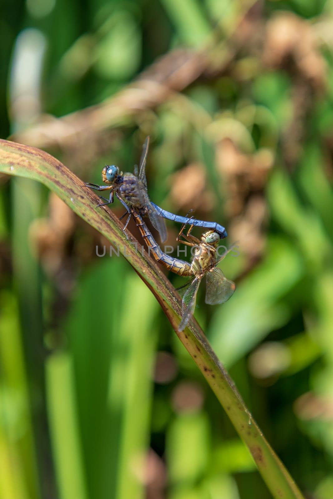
The actual length of the mating dragonfly pair seen at (155,214) is close to 5 cm.
In this image, the depth of the mating dragonfly pair seen at (155,214) is roughly 21 cm.
The camera sees the dragonfly seen at (140,197) at a depth of 20 cm.
